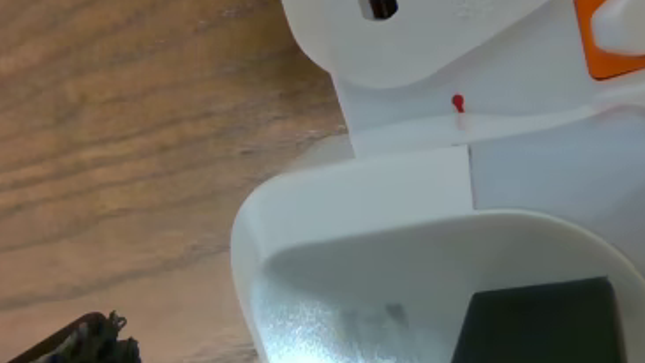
sensor-to-spot at [224, 162] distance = 14.3 cm
the spot at [55, 51]/the spot at [362, 166] farther from lens = the spot at [55, 51]
camera-nearest of the spot at [194, 307] and the spot at [464, 13] = the spot at [464, 13]
the spot at [413, 124] depth from viewpoint = 9.7 cm
